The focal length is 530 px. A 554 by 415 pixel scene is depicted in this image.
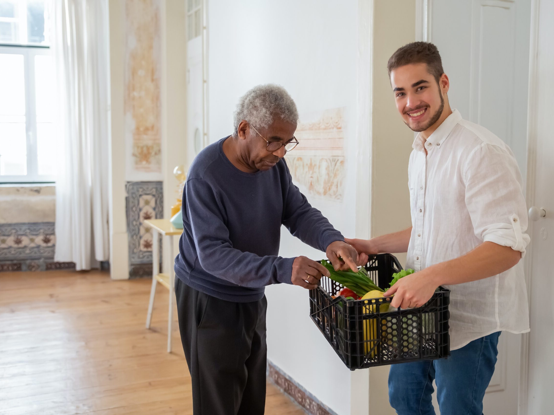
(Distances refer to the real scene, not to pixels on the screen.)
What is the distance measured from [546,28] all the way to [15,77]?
6189mm

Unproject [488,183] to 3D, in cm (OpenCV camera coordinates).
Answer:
(57, -7, 145)

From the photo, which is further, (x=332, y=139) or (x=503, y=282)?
(x=332, y=139)

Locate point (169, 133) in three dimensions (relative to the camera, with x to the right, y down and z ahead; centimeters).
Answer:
(-117, -81, 582)

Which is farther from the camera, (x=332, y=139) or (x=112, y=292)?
(x=112, y=292)

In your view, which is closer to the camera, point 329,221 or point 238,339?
point 238,339

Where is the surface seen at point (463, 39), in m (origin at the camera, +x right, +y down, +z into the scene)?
(0.81, -0.73, 2.33)

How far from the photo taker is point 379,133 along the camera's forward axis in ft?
7.52

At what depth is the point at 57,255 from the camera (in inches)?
245

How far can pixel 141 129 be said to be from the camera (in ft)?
19.0

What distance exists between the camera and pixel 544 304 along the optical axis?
172 cm

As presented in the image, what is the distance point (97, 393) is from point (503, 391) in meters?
2.25

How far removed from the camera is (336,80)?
2605 mm

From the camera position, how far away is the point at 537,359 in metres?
1.76

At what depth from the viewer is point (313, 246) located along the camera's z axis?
196 cm

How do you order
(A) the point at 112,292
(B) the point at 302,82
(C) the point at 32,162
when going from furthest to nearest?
1. (C) the point at 32,162
2. (A) the point at 112,292
3. (B) the point at 302,82

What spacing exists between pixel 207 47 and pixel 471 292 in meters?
3.40

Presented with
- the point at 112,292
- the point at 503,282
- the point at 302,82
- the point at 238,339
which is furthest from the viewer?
the point at 112,292

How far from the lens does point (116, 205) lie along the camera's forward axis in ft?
19.2

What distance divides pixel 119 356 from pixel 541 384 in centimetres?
286

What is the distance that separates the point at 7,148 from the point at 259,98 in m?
5.65

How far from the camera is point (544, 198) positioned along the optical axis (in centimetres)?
171

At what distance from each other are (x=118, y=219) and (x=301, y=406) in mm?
3551
